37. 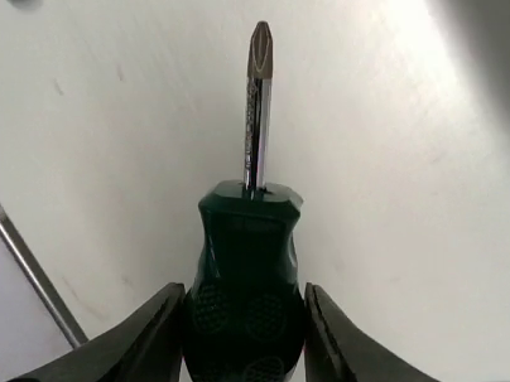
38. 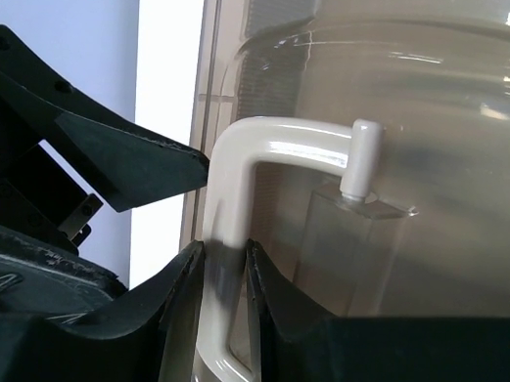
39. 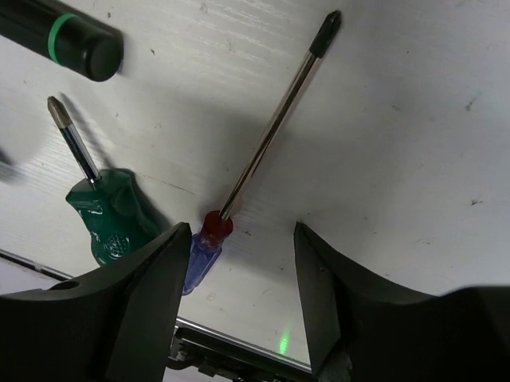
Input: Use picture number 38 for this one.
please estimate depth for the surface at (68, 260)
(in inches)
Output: 4.2
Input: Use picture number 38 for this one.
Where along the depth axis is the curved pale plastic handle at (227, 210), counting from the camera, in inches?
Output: 5.4
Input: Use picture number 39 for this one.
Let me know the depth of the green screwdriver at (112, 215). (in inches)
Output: 5.6
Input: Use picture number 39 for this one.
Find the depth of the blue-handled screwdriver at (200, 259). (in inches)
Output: 6.4
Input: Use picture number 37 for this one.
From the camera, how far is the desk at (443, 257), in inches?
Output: 10.2
